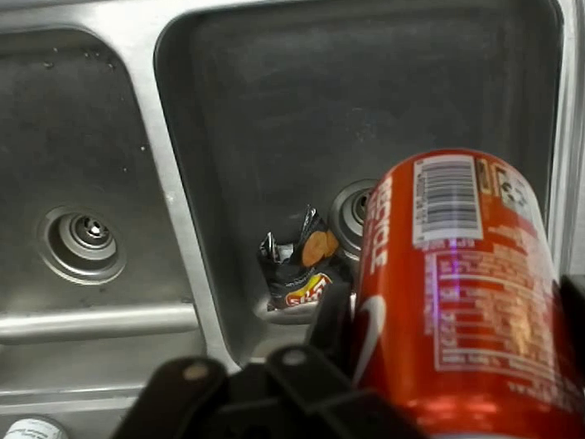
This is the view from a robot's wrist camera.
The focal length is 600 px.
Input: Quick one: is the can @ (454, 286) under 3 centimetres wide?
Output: no
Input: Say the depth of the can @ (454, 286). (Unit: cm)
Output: About 13.6 centimetres.
